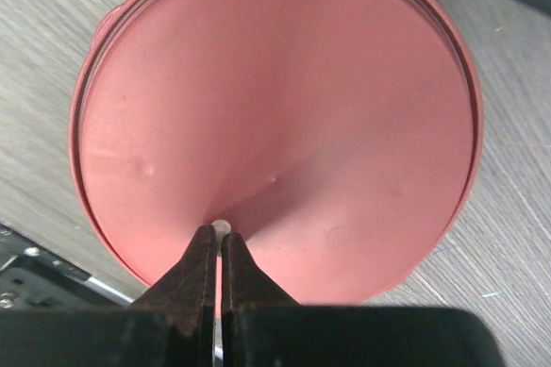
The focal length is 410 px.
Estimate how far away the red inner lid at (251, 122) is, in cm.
13.1
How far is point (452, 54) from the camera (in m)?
0.119
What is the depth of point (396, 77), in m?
0.121
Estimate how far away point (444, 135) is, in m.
0.129
